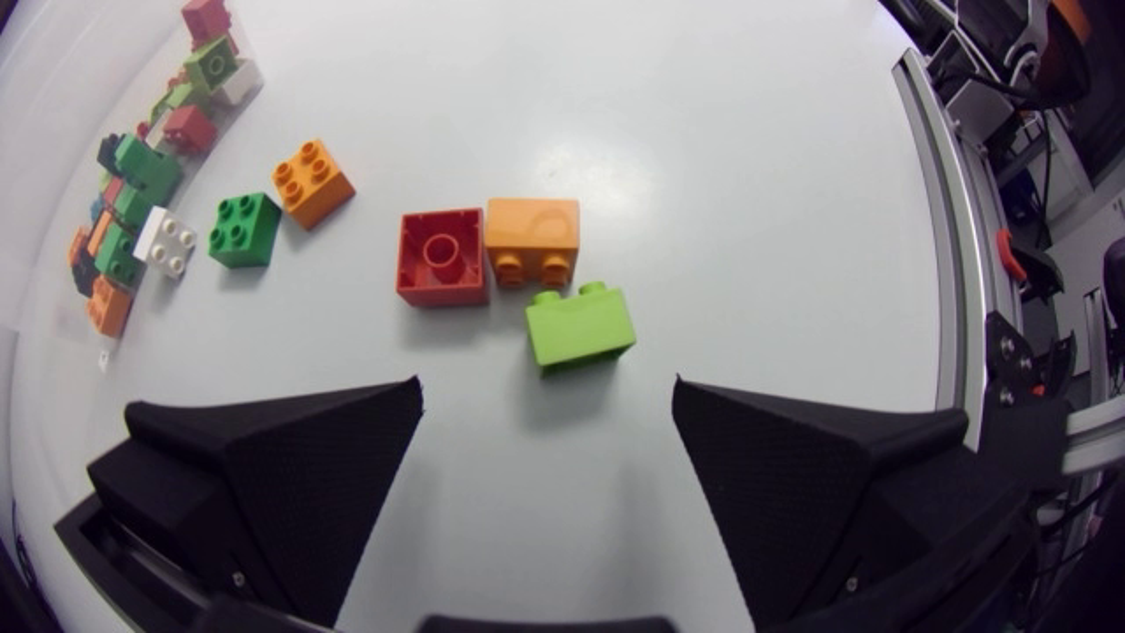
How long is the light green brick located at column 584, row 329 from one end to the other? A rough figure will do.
Approximately 0.03 m

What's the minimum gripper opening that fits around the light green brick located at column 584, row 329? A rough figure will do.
Approximately 0.02 m

